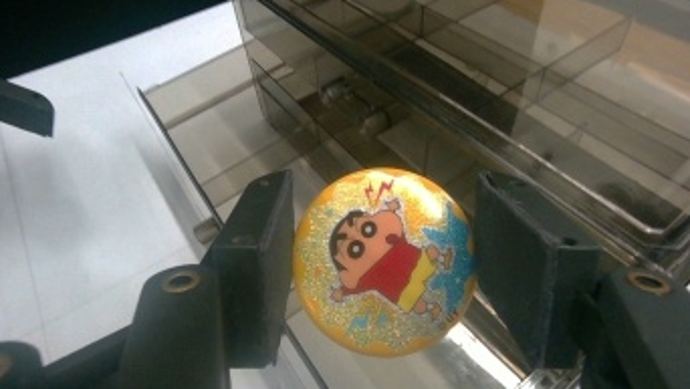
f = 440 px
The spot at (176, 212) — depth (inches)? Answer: The spot at (176, 212) sits about 10.2 inches away.
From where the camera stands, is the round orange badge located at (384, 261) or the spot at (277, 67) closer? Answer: The round orange badge located at (384, 261), it seems.
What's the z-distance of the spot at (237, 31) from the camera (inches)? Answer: Around 15.0 inches.
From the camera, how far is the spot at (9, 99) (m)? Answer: Roughly 0.216 meters from the viewpoint.
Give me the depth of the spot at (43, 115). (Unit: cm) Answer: Estimated at 22.3 centimeters.
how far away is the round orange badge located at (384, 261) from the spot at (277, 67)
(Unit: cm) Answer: I get 16.9 centimeters.
